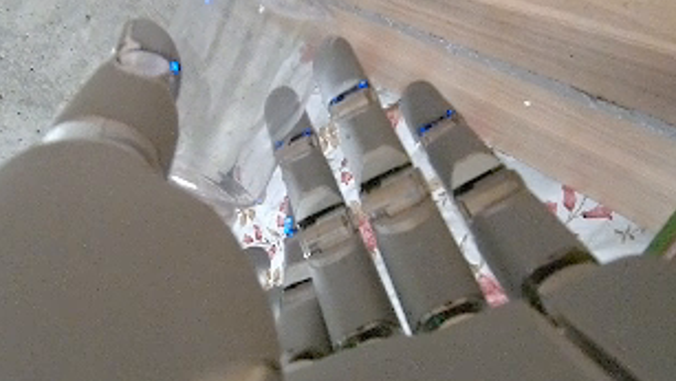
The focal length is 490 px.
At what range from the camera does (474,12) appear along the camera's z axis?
0.874ft

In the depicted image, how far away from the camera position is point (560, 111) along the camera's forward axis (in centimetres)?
32.7

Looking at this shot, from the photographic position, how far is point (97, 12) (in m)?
0.687

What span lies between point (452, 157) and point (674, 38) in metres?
0.105

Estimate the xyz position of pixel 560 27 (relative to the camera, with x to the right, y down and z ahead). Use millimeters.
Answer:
(91, -62, 227)

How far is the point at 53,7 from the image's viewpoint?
64.6 centimetres

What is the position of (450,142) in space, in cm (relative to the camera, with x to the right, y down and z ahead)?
(2.8, -1.1, 13.3)

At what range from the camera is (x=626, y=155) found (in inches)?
12.80

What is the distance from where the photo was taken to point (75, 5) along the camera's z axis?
0.664 meters

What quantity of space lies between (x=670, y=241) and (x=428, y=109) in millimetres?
77

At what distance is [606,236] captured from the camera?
19.83 inches

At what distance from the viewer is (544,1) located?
21.3 centimetres

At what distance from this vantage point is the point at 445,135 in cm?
13.6

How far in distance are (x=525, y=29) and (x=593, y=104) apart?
0.208 ft

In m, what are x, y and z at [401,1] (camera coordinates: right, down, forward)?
(0.036, -0.106, 0.319)
